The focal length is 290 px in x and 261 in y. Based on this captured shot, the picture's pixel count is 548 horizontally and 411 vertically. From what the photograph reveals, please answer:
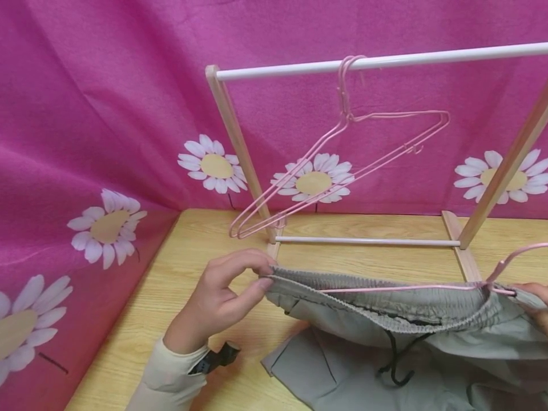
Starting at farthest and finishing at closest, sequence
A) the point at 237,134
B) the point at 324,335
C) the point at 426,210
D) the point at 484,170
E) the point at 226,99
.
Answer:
the point at 426,210
the point at 484,170
the point at 324,335
the point at 237,134
the point at 226,99

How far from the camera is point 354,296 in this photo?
359 mm

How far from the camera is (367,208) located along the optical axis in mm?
713

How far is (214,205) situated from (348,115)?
1.618ft

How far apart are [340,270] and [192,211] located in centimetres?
45.5

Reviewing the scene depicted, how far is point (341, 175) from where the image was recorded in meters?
0.624

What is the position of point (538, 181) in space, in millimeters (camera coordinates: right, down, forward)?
(532, -53, 552)

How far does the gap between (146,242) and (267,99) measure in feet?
1.463

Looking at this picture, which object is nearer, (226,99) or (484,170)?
(226,99)

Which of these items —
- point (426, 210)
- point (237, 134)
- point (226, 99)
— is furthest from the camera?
point (426, 210)

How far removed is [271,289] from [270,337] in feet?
0.778

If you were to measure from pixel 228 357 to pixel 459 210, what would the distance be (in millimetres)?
632

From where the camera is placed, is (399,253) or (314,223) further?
(314,223)

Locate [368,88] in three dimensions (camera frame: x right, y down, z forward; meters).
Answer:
(0.163, -0.222, 0.484)

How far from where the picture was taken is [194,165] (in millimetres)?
667

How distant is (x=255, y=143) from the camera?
21.15 inches

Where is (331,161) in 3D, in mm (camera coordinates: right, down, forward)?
(121, -102, 589)

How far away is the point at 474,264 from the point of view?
0.573 meters

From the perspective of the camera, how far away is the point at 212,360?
0.385 metres

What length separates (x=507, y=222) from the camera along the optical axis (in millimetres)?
650

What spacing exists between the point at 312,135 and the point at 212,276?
343mm

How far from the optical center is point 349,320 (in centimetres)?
37.0

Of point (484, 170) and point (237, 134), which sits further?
point (484, 170)
